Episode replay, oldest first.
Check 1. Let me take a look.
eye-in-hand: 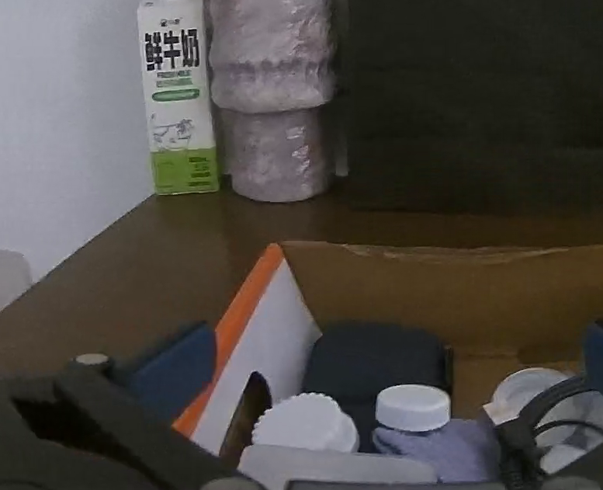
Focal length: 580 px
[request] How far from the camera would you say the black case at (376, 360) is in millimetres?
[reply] approximately 277 mm
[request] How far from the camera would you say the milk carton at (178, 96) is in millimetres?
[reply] approximately 577 mm
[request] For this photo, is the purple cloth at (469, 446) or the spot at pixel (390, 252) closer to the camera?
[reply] the purple cloth at (469, 446)
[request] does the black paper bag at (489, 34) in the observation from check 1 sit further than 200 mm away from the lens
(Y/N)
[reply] Y
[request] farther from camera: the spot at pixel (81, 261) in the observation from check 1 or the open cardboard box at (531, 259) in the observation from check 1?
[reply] the spot at pixel (81, 261) in the observation from check 1
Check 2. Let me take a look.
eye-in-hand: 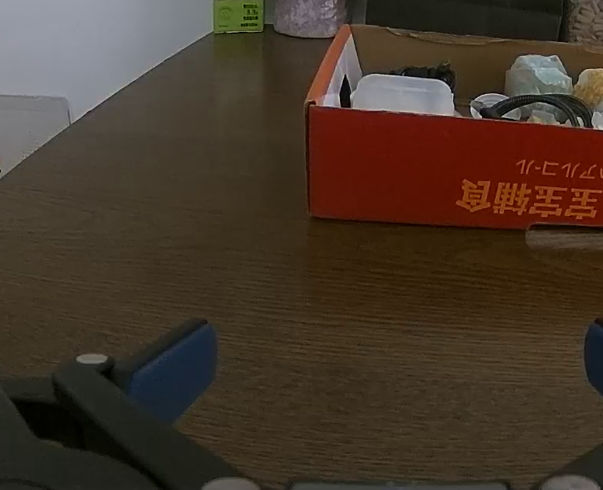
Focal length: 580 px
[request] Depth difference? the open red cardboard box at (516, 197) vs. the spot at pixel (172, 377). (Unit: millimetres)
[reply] approximately 194 mm
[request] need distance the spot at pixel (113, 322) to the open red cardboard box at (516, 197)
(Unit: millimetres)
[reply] approximately 228 mm
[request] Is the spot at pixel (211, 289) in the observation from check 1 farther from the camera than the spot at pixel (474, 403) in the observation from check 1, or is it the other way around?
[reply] the spot at pixel (211, 289) in the observation from check 1
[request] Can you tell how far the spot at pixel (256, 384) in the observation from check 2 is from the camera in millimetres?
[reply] approximately 242 mm
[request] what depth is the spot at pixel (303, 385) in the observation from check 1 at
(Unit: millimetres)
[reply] approximately 280 mm
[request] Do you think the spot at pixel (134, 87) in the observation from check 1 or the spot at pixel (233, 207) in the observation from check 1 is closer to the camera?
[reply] the spot at pixel (233, 207) in the observation from check 1
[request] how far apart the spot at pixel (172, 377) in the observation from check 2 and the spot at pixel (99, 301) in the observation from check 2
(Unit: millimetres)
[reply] approximately 185 mm
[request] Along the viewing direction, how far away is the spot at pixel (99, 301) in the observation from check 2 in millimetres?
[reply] approximately 288 mm
